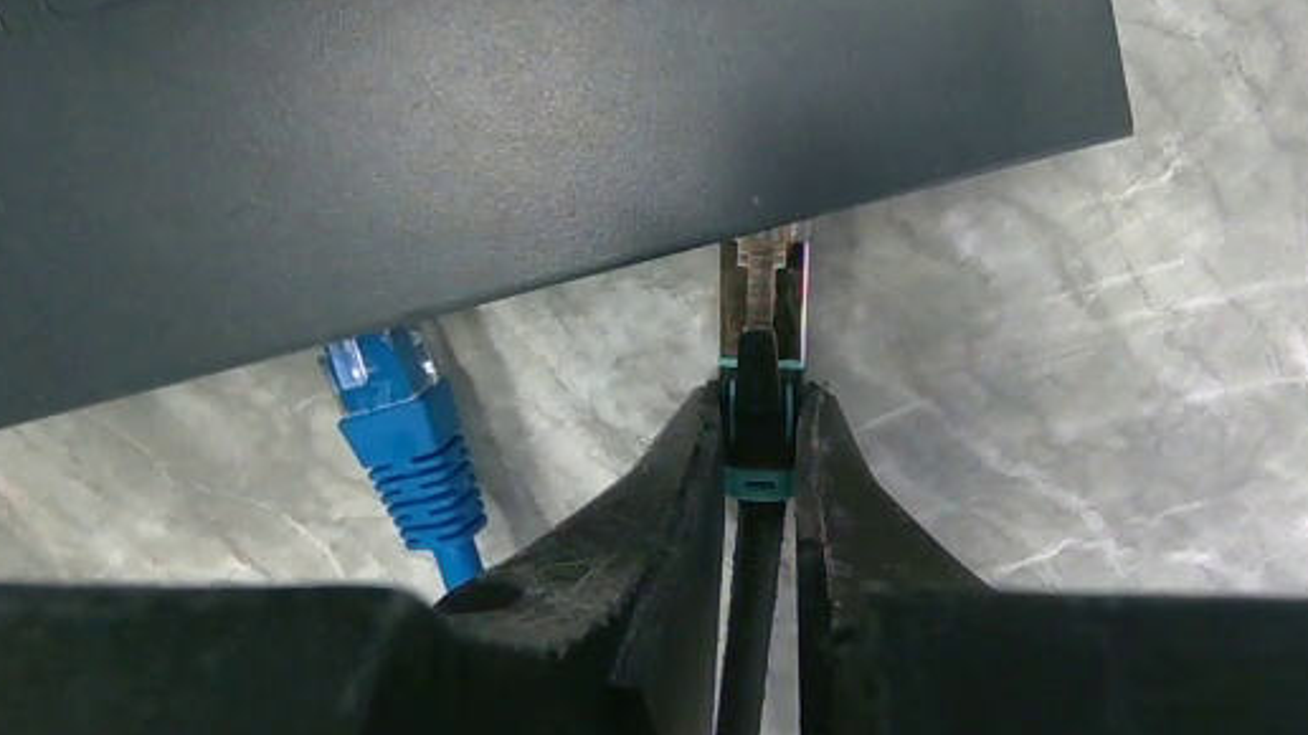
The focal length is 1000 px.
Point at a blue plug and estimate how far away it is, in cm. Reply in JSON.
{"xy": [404, 427], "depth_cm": 13.7}
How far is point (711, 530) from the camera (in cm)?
9.1
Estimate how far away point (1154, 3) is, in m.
0.133
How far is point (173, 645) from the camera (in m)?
0.033
